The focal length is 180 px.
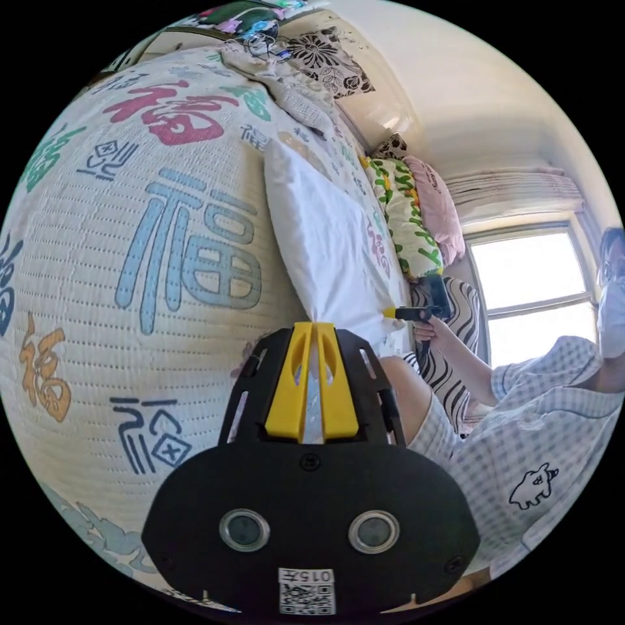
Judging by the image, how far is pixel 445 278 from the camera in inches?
36.64

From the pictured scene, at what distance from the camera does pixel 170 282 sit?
0.12 metres

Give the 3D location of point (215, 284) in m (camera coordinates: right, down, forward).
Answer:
(-0.089, -0.031, 0.148)

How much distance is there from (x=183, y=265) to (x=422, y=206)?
4.294 feet

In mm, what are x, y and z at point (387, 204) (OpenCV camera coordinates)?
(412, -653, 879)

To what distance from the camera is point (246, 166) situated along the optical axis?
0.18 meters

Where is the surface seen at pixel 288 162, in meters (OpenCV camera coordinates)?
(-0.039, -0.226, 0.207)

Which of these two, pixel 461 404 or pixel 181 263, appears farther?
pixel 461 404

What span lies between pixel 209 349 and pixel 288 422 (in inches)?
4.25

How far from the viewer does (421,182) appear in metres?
0.90

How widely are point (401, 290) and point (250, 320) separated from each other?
2.613 ft

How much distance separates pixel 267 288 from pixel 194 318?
0.09m

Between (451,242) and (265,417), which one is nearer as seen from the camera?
(265,417)

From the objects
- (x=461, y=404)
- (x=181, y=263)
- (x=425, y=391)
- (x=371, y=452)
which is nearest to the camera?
(x=371, y=452)

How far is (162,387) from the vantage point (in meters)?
0.10

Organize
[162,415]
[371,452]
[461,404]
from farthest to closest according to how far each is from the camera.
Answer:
[461,404], [162,415], [371,452]

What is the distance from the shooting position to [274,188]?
20.2cm

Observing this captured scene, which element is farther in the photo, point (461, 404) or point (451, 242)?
point (451, 242)

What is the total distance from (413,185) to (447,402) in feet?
4.38

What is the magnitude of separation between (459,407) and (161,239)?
1.16 metres

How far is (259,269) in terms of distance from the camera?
19.1cm

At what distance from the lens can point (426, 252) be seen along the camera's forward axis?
0.88 meters

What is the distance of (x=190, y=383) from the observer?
0.384ft
